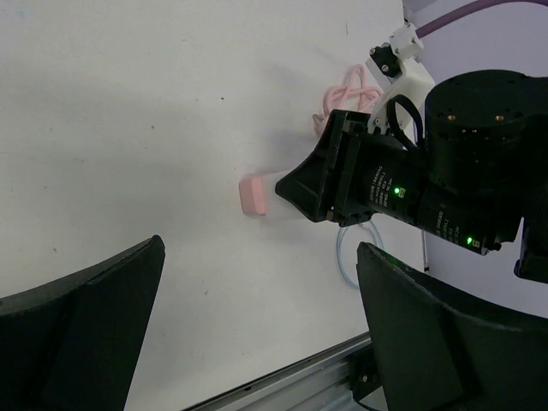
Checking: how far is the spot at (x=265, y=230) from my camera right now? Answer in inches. 17
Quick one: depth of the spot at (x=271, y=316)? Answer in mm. 417
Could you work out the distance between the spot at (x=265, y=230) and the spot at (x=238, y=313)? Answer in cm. 11
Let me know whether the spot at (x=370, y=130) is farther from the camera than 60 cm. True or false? false
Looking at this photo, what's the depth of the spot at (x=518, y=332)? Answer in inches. 2
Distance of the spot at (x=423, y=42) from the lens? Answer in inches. 32
